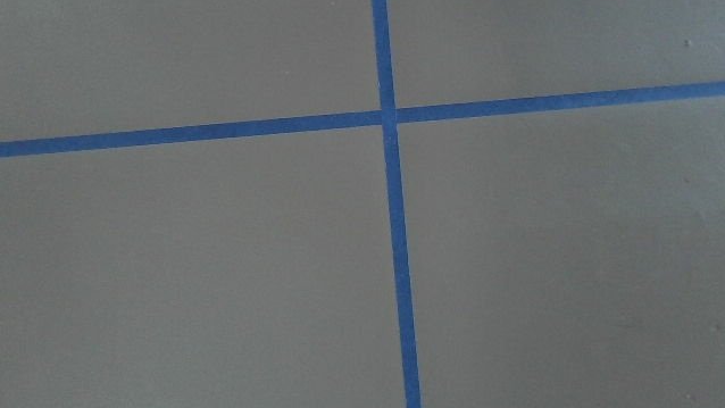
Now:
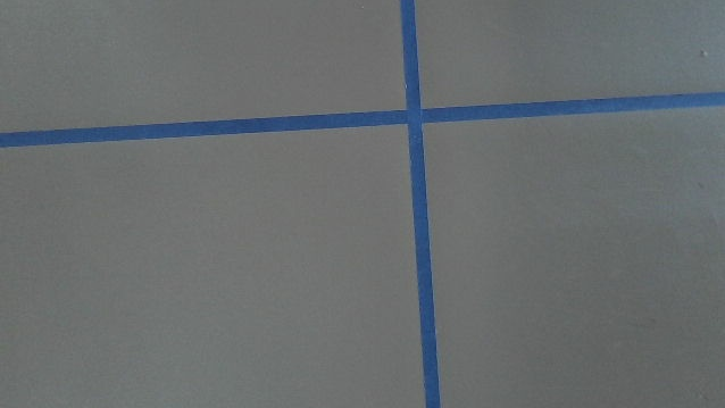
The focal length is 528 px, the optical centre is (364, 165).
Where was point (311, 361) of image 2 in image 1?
[289, 372]
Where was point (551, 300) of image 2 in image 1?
[534, 303]
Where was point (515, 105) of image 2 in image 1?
[493, 102]
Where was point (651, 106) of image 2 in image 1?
[634, 99]
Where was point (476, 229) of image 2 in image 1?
[455, 231]
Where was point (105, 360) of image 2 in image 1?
[77, 376]
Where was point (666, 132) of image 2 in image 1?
[650, 126]
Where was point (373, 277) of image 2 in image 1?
[350, 284]
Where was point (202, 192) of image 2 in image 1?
[171, 201]
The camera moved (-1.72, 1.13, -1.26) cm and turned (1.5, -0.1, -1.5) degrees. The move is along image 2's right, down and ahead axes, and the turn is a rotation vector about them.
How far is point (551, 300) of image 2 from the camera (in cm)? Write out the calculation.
In image 1: (534, 303)
Lens distortion: small
With the camera's turn undone = (534, 303) rotated by (-1.5, 0.1, 1.5) degrees = (532, 322)
Parallax in y = 322 − 300 = 22 px
Pixels from centre = 322 − 165 = 157 px
Depth = (focal length × move down − pixels from centre × move ahead) / parallax = (528 × 1.13 − 157 × (-1.26)) / 22 = (596.64 − (-197.82)) / 22 = 794.46 / 22 = 36.1 cm
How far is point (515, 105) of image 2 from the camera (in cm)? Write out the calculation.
In image 1: (493, 102)
Lens distortion: small
With the camera's turn undone = (493, 102) rotated by (-1.5, 0.1, 1.5) degrees = (495, 119)
Parallax in x = 495 − 515 = -20 px
Pixels from centre = 495 − 364 = 131 px
Depth = (focal length × move right − pixels from centre × move ahead) / parallax = (528 × (-1.72) − 131 × (-1.26)) / (-20) = (-908.16 − (-165.06)) / (-20) = -743.1 / (-20) = 37.2 cm
